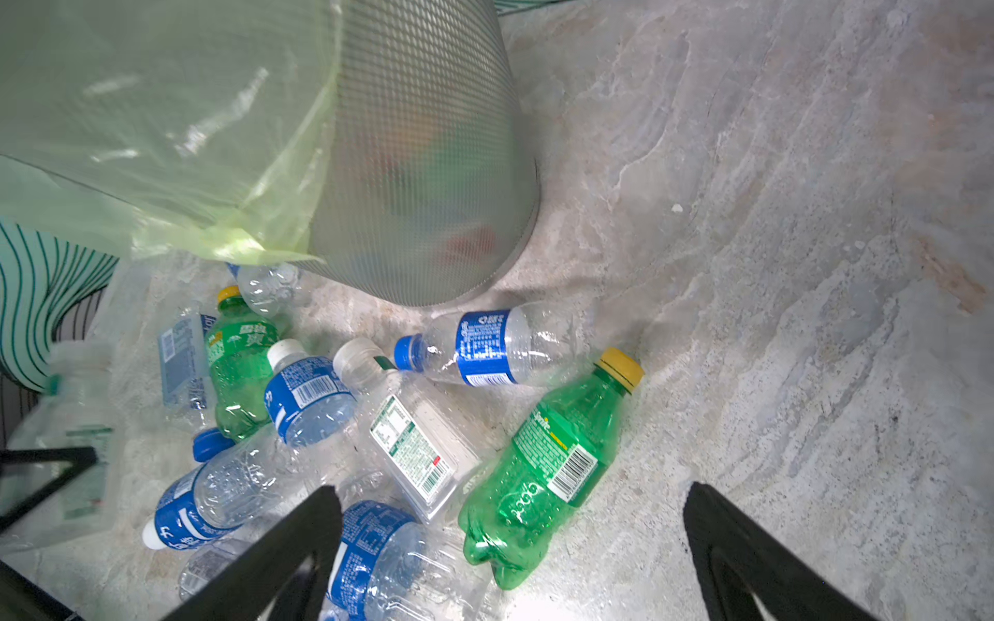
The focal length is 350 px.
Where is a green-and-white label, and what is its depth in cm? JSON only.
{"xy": [564, 464], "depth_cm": 21.6}
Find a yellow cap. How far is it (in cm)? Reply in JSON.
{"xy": [616, 363], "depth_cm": 23.6}
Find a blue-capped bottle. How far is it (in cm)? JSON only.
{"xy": [526, 343], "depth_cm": 24.9}
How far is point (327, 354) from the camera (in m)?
0.37
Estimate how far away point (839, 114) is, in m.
0.28
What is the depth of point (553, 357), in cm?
25.2
